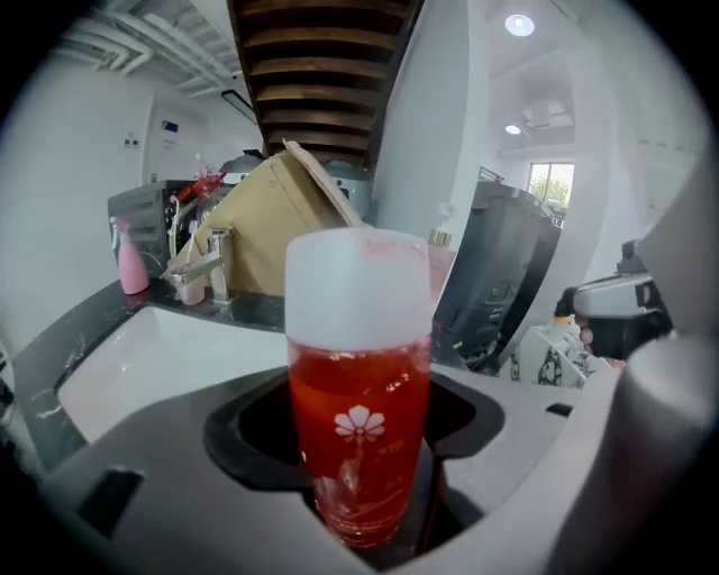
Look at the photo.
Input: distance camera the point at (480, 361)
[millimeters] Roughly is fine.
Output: ~872 mm
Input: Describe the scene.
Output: A clear bottle of red liquid with a frosted white cap stands between the jaws of a gripper, next to a white sink with a dark countertop. Behind it are a faucet, a pink spray bottle, a large piece of cardboard and the underside of a wooden staircase. White walls, exposed ceiling pipes and a small window are also visible.
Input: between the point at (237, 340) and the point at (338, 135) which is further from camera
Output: The point at (338, 135)
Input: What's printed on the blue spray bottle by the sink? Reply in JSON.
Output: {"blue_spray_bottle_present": false, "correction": "The spray bottle by the sink is pink, not blue, and no print on it can be made out."}
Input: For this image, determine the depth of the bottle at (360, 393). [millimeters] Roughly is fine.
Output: ~67 mm
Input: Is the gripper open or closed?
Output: The gripper is open, with its jaws apart around the red bottle.
